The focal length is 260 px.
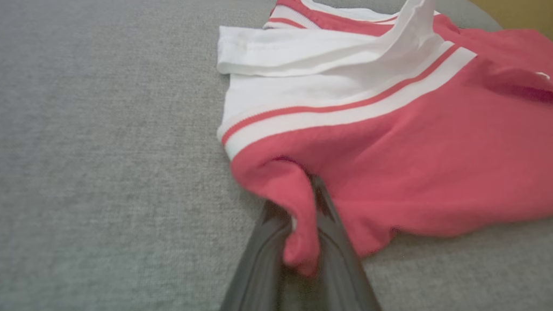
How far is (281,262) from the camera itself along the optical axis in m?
0.070

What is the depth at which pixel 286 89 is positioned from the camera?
121mm

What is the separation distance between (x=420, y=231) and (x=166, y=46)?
163 mm

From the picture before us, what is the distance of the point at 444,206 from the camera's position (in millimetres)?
89

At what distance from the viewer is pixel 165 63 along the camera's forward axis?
0.480ft

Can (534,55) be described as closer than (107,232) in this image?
No

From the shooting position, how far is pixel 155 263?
0.255 ft

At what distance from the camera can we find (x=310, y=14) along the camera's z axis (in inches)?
7.03

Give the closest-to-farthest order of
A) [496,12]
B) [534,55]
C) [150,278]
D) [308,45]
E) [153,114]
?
[150,278] < [153,114] < [308,45] < [534,55] < [496,12]

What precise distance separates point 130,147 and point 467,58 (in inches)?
7.11

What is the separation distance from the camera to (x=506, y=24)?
56.7 cm

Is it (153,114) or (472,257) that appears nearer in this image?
(472,257)

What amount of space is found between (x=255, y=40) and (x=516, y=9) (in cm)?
73.8

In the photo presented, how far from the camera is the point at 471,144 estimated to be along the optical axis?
0.113m

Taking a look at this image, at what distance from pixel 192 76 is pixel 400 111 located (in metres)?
0.104

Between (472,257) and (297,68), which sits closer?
(472,257)

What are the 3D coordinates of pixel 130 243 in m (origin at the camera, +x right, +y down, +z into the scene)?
(-0.043, 0.026, 0.081)

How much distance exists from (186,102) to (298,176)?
0.229 ft

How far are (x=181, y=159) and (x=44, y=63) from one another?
9.8 centimetres

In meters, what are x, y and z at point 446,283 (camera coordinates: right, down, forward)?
(0.057, 0.043, 0.081)

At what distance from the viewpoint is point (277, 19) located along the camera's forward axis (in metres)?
0.170

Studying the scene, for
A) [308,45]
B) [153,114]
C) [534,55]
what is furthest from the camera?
[534,55]

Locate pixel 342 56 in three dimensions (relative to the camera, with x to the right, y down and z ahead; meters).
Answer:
(0.034, -0.051, 0.133)
